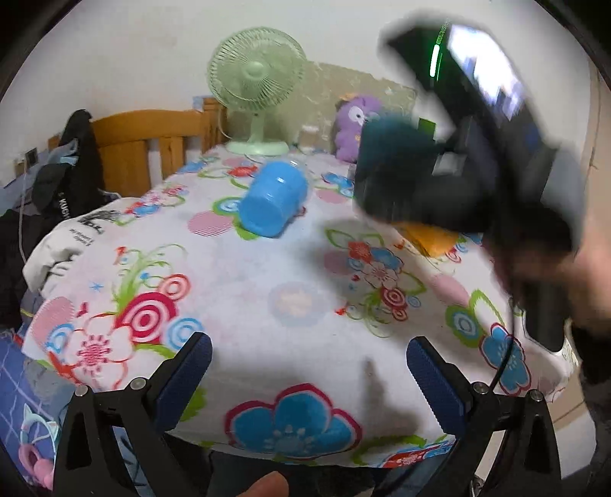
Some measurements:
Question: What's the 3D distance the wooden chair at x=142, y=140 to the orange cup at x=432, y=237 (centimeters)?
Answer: About 85.8 cm apart.

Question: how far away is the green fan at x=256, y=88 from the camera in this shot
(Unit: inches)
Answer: Approximately 15.1 in.

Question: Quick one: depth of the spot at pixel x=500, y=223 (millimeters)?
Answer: I'd estimate 72 mm.

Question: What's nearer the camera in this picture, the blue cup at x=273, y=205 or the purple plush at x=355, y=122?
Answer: The nearer one is the blue cup.

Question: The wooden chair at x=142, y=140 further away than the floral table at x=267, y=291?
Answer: Yes

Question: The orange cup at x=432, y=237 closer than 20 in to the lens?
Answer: Yes

